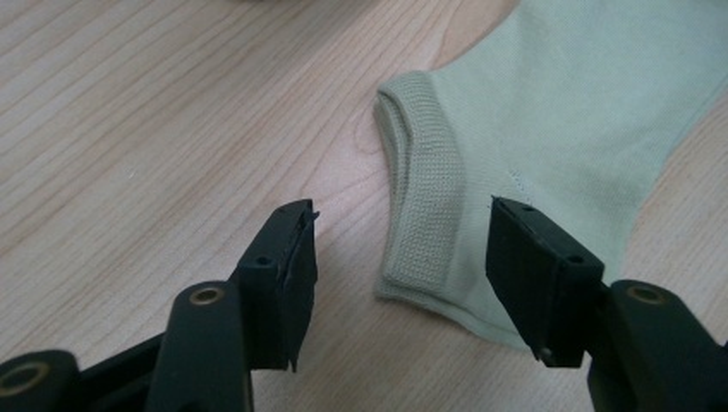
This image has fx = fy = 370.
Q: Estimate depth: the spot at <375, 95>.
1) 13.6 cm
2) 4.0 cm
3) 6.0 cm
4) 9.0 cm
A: 1
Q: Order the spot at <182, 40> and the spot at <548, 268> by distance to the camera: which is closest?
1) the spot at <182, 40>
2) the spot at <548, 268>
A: 2
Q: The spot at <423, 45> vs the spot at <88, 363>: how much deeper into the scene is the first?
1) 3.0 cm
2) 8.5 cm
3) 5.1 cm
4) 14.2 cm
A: 1
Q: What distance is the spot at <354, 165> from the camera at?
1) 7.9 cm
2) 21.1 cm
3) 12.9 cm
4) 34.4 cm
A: 3
